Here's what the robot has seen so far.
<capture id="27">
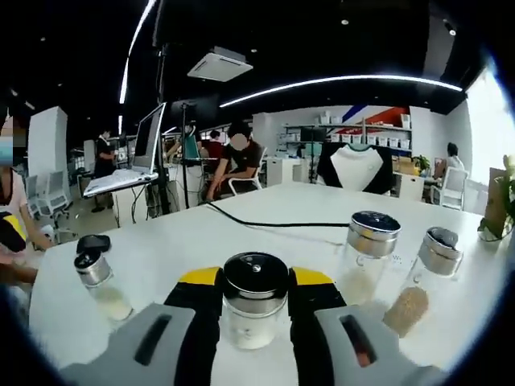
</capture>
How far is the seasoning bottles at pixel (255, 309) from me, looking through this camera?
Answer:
The seasoning bottles at pixel (255, 309) sit about 0.09m away.
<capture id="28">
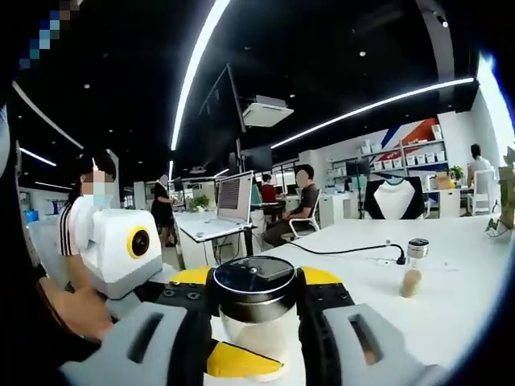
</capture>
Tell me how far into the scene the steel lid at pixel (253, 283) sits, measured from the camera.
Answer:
The depth is 0.09m.
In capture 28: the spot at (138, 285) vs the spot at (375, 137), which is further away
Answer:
The spot at (375, 137), it's more distant.
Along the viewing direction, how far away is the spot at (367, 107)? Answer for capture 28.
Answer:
Somewhere near 2.76m.
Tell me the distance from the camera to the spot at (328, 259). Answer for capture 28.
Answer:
The camera is 0.54m from the spot at (328, 259).
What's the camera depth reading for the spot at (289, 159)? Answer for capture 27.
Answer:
About 3.45m from the camera.
